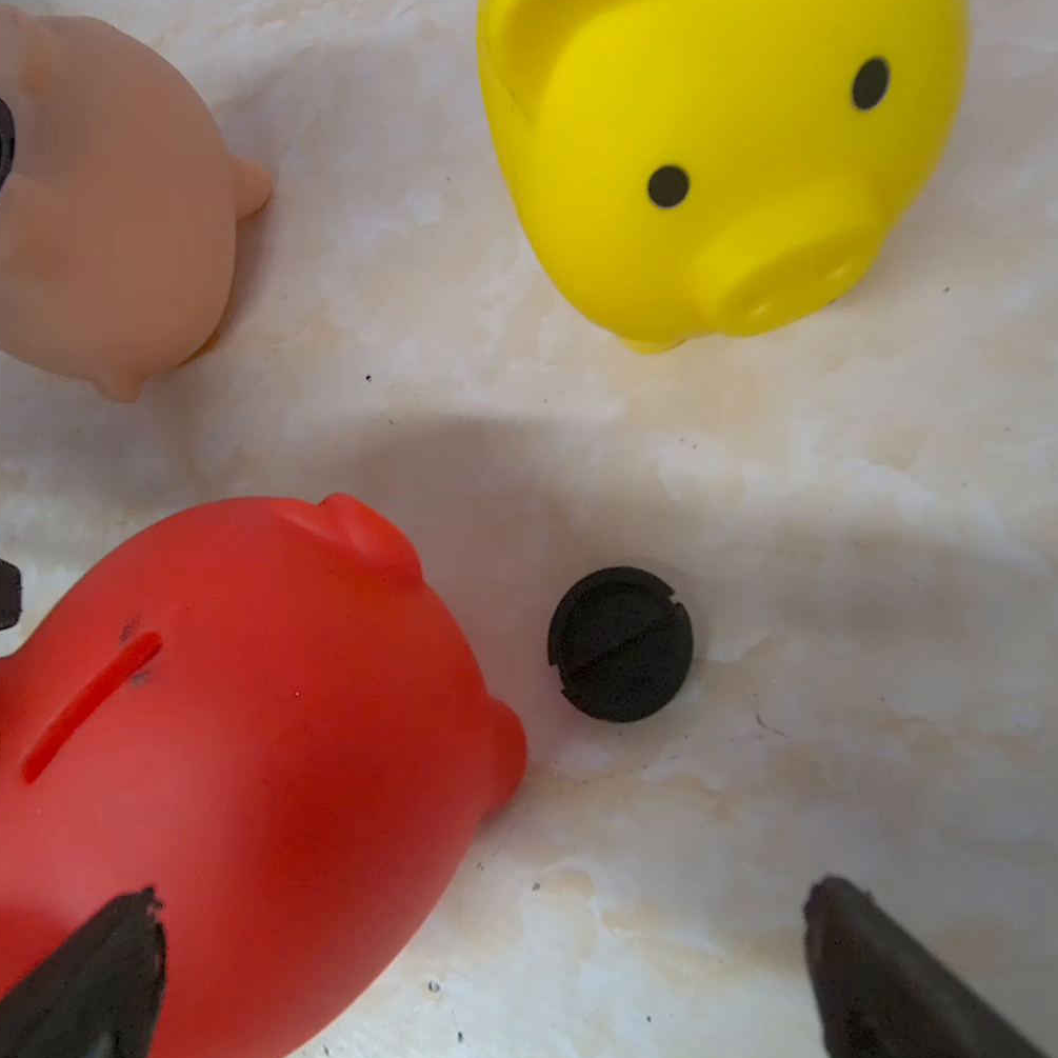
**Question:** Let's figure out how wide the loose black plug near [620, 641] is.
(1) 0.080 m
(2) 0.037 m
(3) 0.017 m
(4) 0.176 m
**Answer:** (2)

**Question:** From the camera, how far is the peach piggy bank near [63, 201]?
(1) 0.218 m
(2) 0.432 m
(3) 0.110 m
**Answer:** (1)

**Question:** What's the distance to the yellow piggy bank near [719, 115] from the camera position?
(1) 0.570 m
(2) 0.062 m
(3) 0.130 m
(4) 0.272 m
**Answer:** (3)

